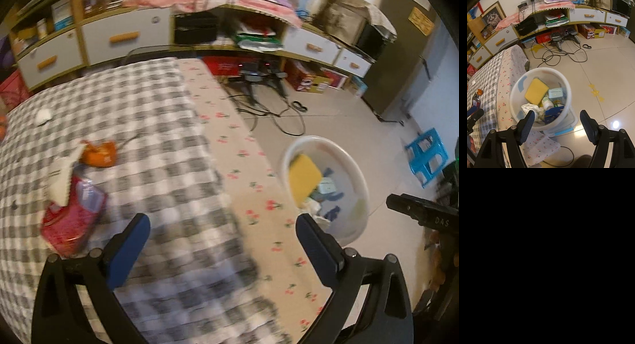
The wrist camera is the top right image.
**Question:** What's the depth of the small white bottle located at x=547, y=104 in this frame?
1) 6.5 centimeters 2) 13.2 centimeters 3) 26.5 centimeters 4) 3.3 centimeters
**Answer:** 3

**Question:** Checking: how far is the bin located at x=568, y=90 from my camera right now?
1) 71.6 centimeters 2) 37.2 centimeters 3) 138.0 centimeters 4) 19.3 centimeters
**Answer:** 4

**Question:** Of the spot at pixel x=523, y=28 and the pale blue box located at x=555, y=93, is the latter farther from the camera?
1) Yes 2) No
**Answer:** 2

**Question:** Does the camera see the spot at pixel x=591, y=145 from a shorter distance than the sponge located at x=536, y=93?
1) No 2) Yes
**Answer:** 1

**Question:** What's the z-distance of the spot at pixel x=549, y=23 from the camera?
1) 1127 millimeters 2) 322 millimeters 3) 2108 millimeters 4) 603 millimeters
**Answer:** 4

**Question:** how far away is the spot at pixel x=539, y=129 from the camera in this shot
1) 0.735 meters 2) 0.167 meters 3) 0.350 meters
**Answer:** 2

